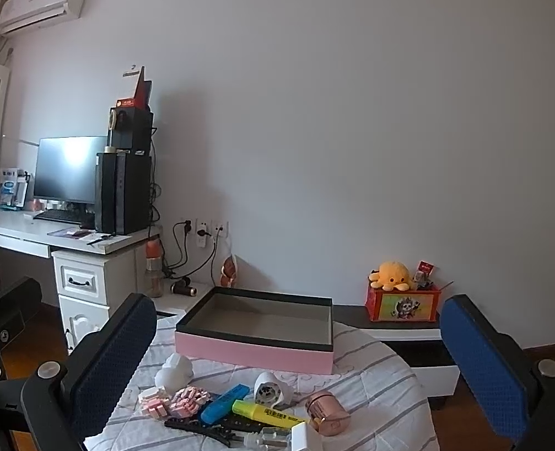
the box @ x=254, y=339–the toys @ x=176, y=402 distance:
0.2 m.
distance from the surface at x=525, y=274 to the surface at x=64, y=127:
2.9 m.
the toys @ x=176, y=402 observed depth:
0.4 m.
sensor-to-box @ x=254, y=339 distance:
0.6 m.
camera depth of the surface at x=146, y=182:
1.6 m.
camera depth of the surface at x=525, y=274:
1.6 m.
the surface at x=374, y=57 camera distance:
1.5 m.
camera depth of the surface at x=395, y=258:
1.6 m.
